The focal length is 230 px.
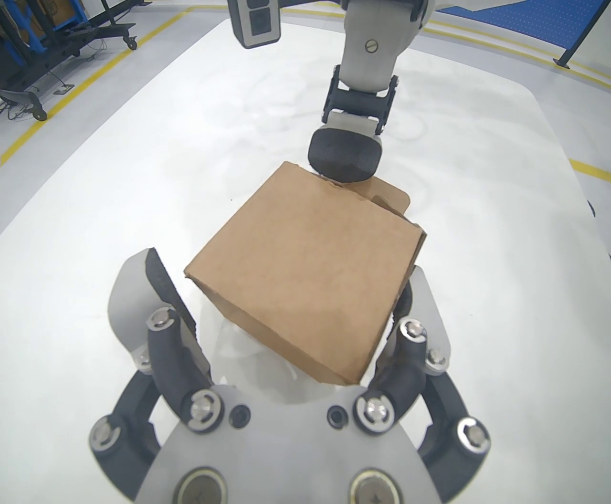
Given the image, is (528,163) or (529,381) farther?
(528,163)

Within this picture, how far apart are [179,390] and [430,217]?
23.9 centimetres

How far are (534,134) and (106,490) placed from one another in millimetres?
585

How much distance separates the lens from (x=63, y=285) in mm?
168

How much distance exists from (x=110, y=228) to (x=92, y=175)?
76mm

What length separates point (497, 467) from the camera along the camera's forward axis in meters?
0.128

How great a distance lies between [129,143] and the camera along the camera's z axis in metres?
0.242

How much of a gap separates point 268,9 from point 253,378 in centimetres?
26.8

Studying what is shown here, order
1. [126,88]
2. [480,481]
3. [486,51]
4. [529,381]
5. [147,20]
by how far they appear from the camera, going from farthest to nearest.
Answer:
[147,20] > [486,51] > [126,88] > [529,381] > [480,481]

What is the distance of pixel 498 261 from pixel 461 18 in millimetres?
3182

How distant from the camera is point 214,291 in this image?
9.3 cm

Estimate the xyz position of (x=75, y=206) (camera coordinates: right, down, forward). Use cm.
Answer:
(-20.2, -4.6, 20.1)

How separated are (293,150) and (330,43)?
292 mm

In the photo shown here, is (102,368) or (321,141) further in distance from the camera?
(321,141)

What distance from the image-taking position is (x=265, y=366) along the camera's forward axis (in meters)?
0.152

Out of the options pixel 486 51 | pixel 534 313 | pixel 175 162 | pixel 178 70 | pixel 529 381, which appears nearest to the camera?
pixel 529 381

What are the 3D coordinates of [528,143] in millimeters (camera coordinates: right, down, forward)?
(326, -154, 287)

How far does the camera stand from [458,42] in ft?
6.199

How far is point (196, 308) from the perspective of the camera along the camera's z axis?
168mm

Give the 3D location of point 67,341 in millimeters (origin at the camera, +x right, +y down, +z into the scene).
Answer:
(-159, 60, 150)

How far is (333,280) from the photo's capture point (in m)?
0.099

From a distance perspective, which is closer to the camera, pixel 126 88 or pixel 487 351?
pixel 487 351

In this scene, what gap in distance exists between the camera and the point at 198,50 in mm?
347
